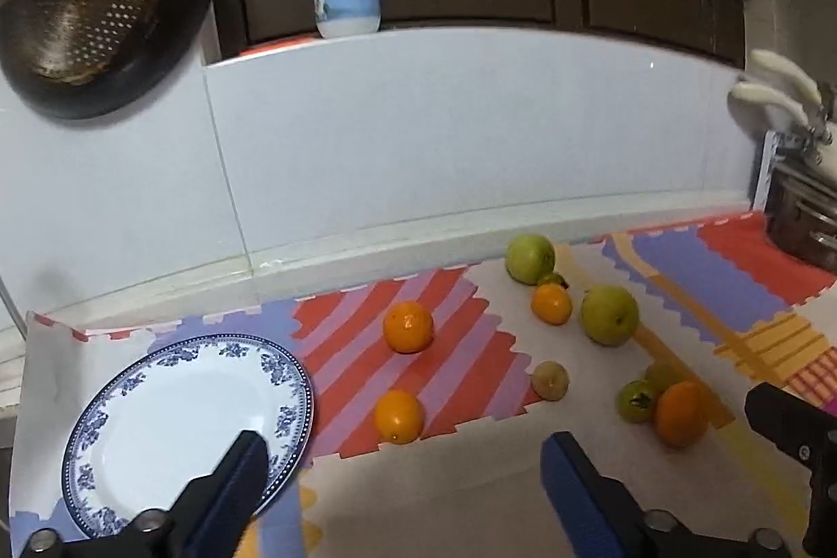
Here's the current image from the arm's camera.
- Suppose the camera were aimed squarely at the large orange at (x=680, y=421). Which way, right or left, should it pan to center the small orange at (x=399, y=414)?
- Left.
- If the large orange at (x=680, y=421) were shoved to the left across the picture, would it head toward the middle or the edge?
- The middle.
